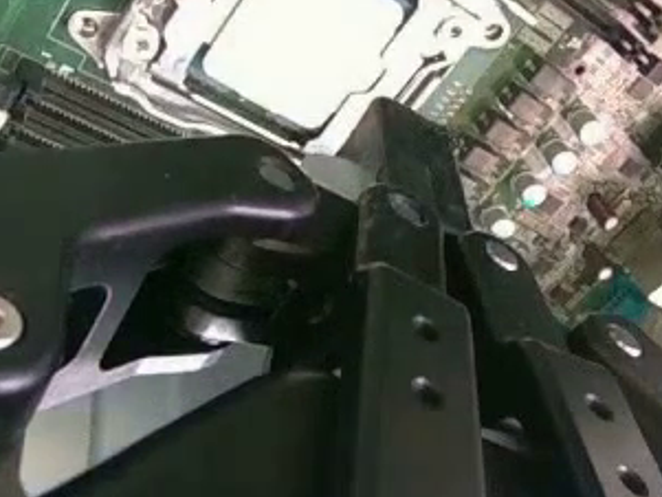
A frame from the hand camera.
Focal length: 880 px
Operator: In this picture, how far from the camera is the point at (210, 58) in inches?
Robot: 8.8 in.
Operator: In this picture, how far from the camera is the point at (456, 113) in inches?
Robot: 10.1 in.
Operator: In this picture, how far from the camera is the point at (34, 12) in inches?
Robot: 8.5 in.
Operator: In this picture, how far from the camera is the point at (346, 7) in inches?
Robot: 8.7 in.
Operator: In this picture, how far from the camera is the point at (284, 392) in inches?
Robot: 3.5 in.
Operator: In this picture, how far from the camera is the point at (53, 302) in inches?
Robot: 3.1 in.
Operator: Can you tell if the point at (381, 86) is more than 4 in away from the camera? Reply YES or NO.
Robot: YES.
